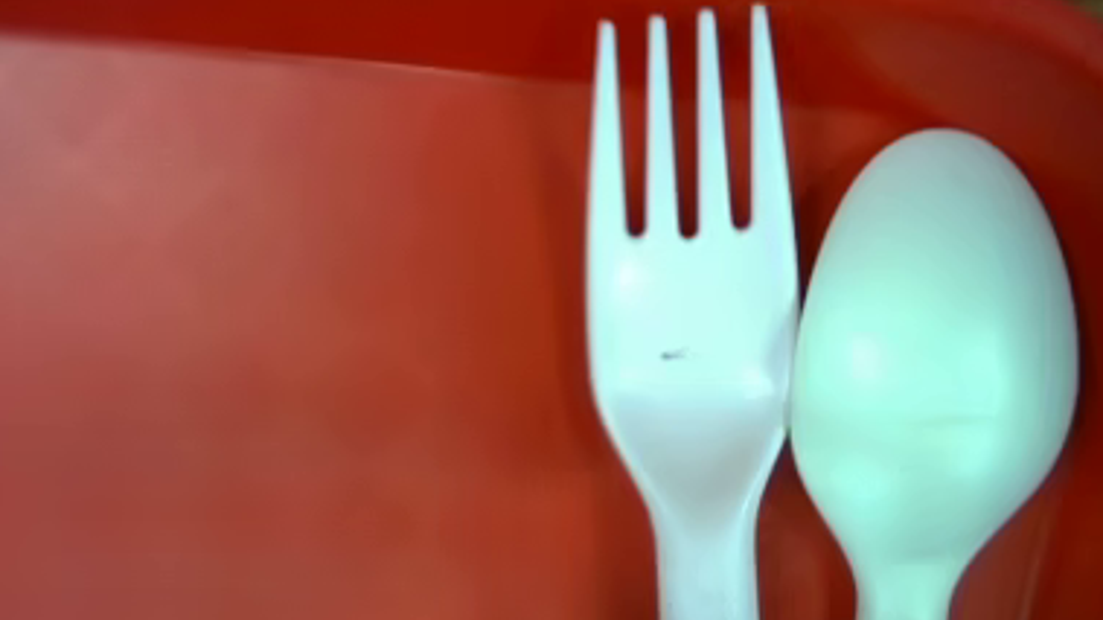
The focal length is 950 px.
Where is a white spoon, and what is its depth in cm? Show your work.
Pixel: (941, 333)
Edges: (794, 405), (1034, 486)
Size in the image = √((1034 - 794)² + (486 - 405)²) = 253 px
Real size ≈ 3.0 cm
Distance from the camera = focal length · real size / size in the image = 950 · 3.0 / 253 = 11.3 cm
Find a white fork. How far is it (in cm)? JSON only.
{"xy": [688, 292], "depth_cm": 10.8}
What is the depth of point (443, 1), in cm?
10.1
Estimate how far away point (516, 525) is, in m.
0.127
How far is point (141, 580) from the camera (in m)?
0.131
